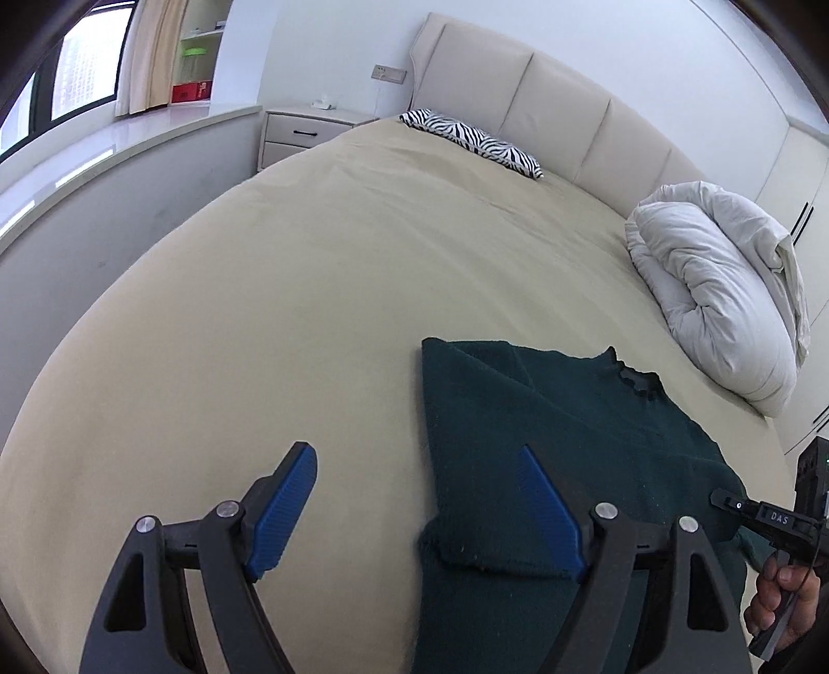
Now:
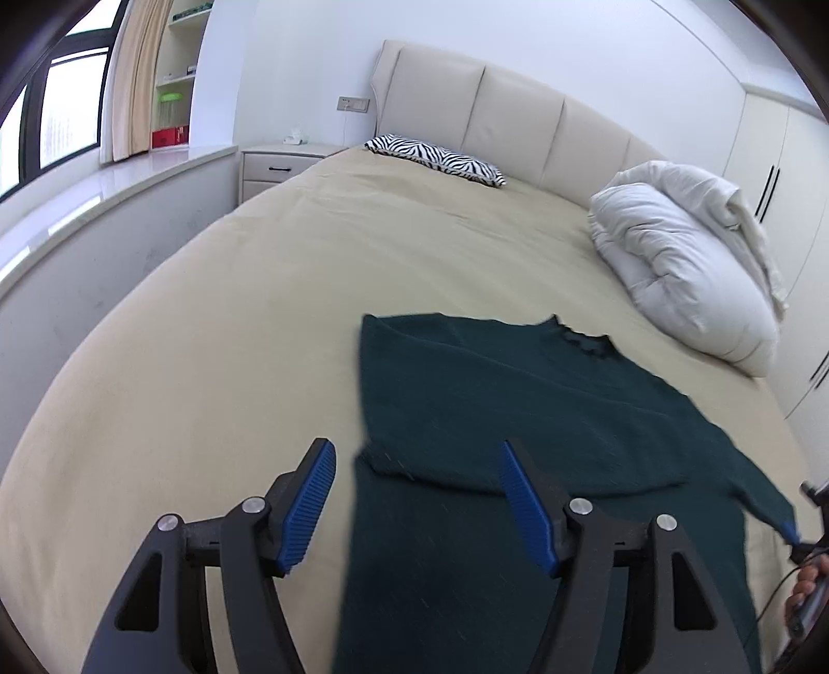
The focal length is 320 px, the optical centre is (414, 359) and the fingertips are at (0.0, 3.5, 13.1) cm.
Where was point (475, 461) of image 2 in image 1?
[545, 542]
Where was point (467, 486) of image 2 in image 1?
[536, 572]
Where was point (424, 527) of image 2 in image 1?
[491, 619]
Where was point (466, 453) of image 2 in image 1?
[537, 534]
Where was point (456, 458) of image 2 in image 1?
[528, 540]
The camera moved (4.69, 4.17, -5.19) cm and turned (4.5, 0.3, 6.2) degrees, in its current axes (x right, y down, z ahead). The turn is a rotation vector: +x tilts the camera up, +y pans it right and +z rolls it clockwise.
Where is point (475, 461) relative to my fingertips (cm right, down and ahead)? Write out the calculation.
In image 1: (545, 542)
Lens distortion: too large to triangulate
Depth by eye ≈ 19.9 cm
Right of the camera ≈ 4.0 cm
Down from the camera ≈ 6.6 cm
Offset = (right, down, depth) - fingertips = (4.0, 6.6, 19.9) - (0.0, 3.5, 13.1) = (4.0, 3.1, 6.8) cm
Is that point where the fingertips would close? no
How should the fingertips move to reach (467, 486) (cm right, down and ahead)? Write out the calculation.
In image 1: (536, 572)
Lens distortion: too large to triangulate
Depth by eye ≈ 18.4 cm
Right of the camera ≈ 3.2 cm
Down from the camera ≈ 7.8 cm
Offset = (right, down, depth) - fingertips = (3.2, 7.8, 18.4) - (0.0, 3.5, 13.1) = (3.2, 4.3, 5.3) cm
Is that point where the fingertips would close? no
